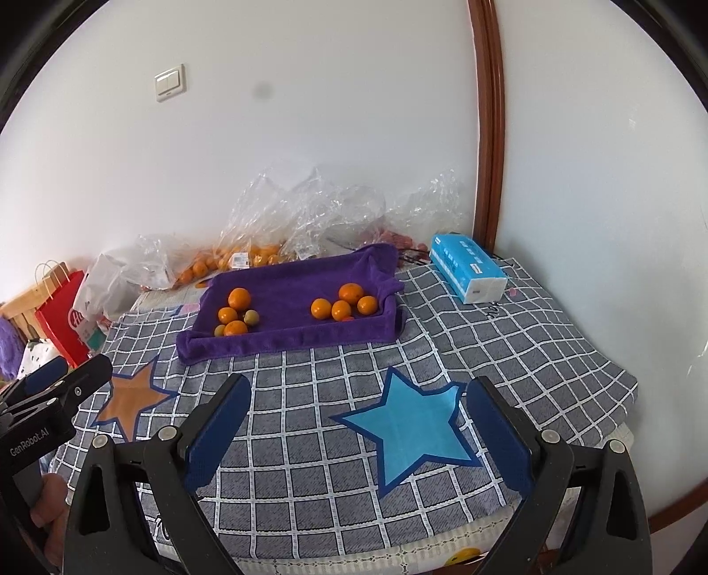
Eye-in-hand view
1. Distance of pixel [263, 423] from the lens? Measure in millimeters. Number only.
289
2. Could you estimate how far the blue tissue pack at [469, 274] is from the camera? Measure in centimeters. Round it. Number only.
42
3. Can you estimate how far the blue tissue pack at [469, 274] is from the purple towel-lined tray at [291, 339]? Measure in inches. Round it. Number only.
12
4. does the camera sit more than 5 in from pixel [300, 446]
Yes.
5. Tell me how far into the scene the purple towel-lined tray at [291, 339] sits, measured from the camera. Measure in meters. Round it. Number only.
0.38
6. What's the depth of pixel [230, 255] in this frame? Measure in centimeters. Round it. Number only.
59
